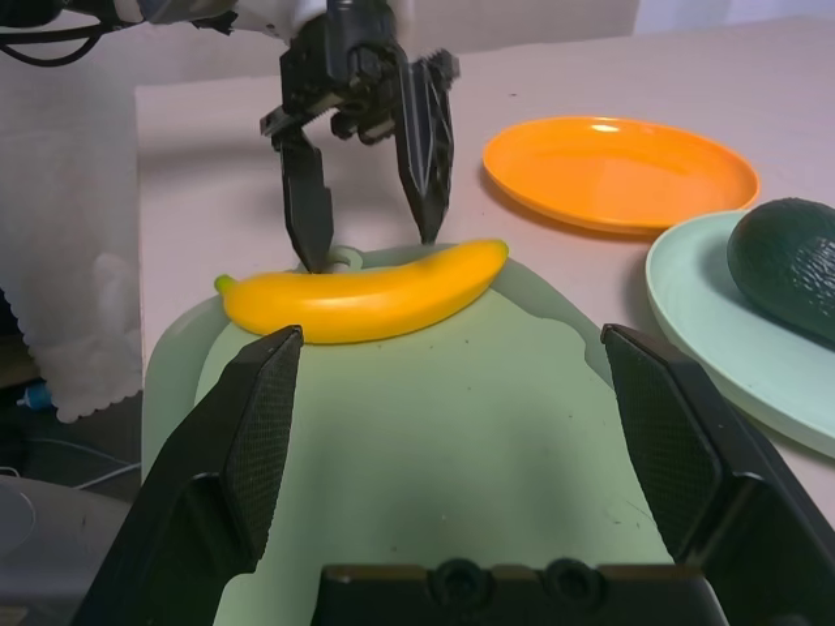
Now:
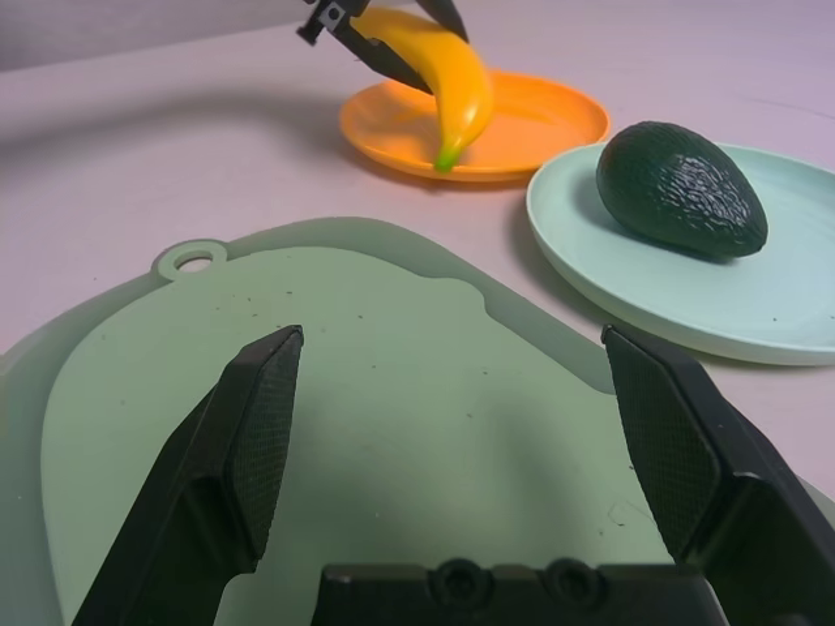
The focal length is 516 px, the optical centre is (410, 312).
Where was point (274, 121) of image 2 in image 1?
hidden
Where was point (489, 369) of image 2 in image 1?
[574, 413]
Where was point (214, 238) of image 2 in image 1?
[354, 246]
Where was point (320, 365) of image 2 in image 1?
[420, 376]
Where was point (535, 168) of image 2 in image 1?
[666, 227]
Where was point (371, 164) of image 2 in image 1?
[504, 200]
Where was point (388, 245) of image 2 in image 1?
[504, 279]
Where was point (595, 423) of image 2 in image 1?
hidden
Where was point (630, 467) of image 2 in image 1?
hidden
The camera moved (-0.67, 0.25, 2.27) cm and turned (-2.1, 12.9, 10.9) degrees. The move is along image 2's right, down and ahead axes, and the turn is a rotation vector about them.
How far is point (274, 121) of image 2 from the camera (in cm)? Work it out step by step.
In image 1: hidden, so can't triangulate
Estimated depth ≈ 40.6 cm
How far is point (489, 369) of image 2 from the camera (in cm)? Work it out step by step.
In image 1: (574, 413)
Lens distortion: small
Corrected for the turn = (574, 413) rotated by (2.1, -12.9, -10.9) degrees = (466, 369)
Shift in x = 466 - 489 = -23 px
Pixels from centre = 466 - 410 = 56 px
Depth = (focal length · move right - pixels from centre · move ahead) / shift = (516 · (-0.67) - 56 · 2.27) / (-23) = (-345.72 - 127.12) / (-23) = -472.84 / (-23) = 20.6 cm
